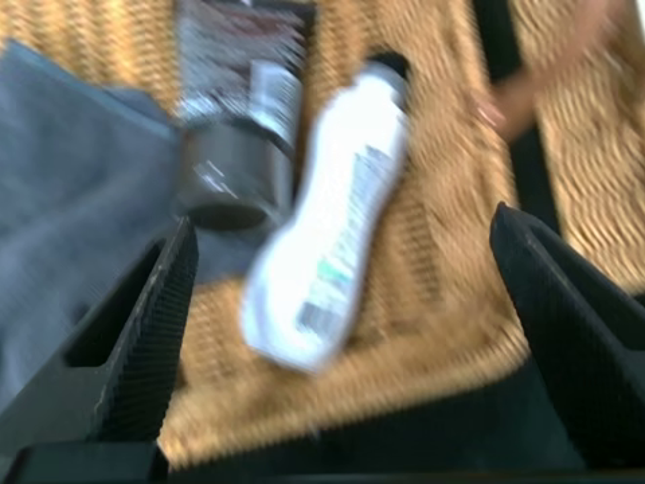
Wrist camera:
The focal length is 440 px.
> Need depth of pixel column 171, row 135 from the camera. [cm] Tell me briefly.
The distance from the camera to pixel column 171, row 135 is 19.5 centimeters.
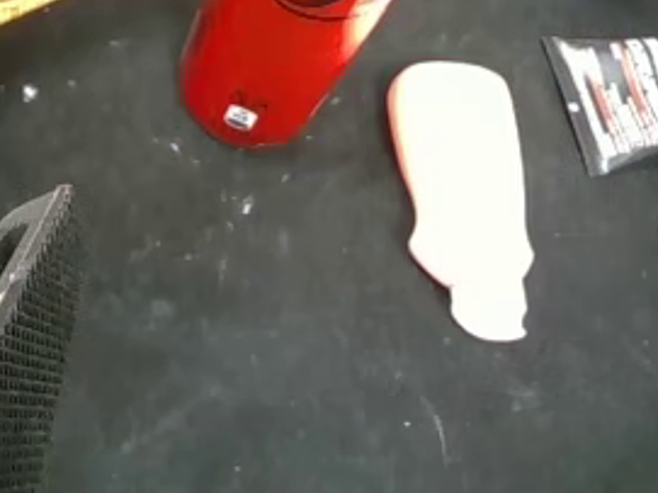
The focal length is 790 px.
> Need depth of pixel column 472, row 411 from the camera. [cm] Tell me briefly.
The distance from the camera to pixel column 472, row 411 is 30.5 centimeters.
